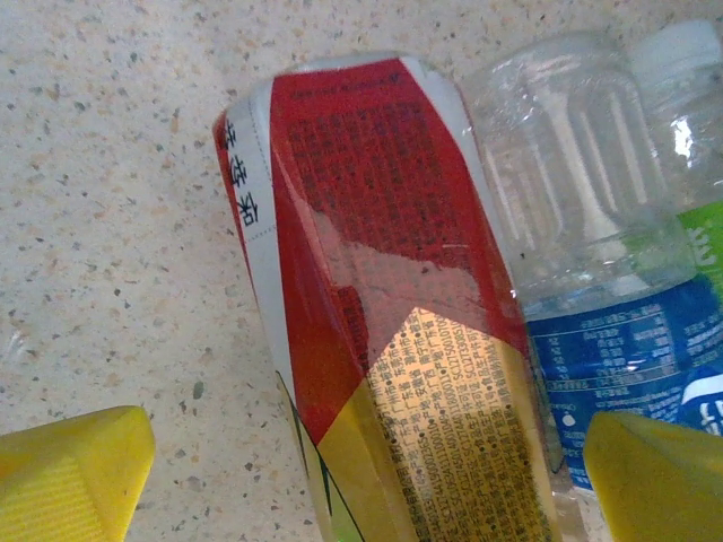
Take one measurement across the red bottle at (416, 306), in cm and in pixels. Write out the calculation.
Actual size ≈ 5.8 cm
Edges: (270, 345), (511, 282)
Apparent size = √((511 − 270)² + (345 − 282)²) = 249 px
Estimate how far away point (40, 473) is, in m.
0.07
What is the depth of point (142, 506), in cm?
13.4
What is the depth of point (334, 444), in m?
0.09
